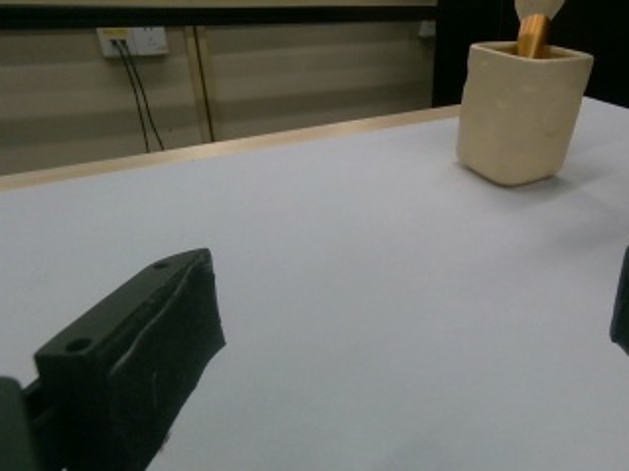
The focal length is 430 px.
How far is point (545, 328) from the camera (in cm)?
23.3
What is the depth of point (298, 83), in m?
1.567
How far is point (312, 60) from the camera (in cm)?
155.1
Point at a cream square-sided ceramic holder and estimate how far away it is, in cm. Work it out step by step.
Location: (521, 113)
Edges: (510, 184), (531, 59)
Apparent span = √((531 - 510)² + (184 - 59)²) = 127 px
Physical span ≈ 10.1 cm
Depth = focal length · physical span / apparent span = 430 · 10.1 / 127 = 34.2 cm
